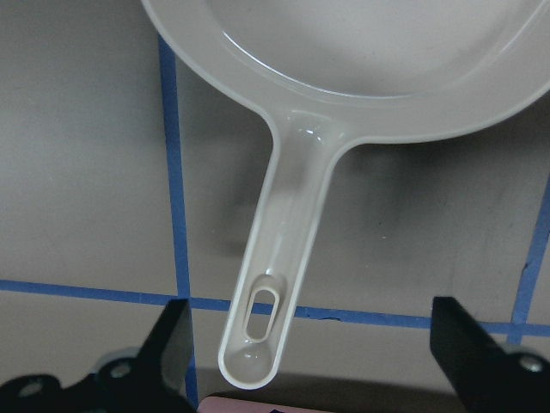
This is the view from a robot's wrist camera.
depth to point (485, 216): 10.0 inches
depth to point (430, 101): 9.0 inches
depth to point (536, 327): 10.9 inches
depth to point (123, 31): 9.4 inches
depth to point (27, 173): 11.0 inches
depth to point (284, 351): 12.1 inches
